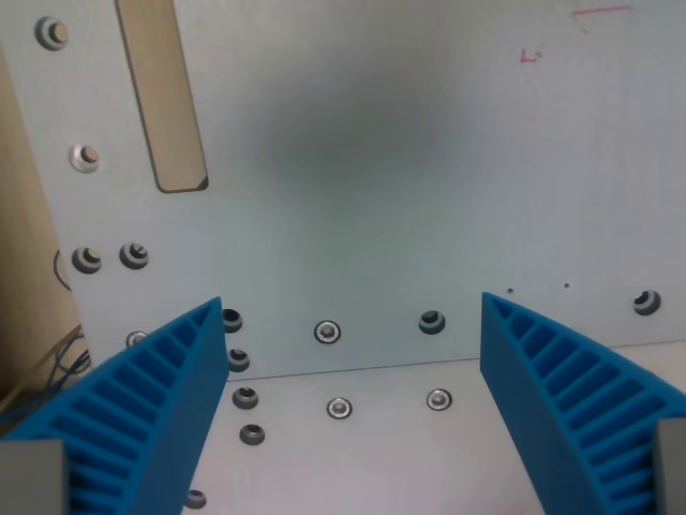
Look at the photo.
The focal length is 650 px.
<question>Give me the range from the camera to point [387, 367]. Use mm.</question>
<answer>440 mm, roughly.</answer>
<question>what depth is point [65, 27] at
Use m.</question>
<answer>0.361 m.</answer>
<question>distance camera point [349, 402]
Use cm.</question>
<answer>Somewhere near 44.9 cm.</answer>
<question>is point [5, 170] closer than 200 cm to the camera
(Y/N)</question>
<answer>Y</answer>
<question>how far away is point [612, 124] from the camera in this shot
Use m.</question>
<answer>Approximately 0.383 m.</answer>
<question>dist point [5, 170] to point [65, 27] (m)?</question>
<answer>I'd say 0.918 m.</answer>
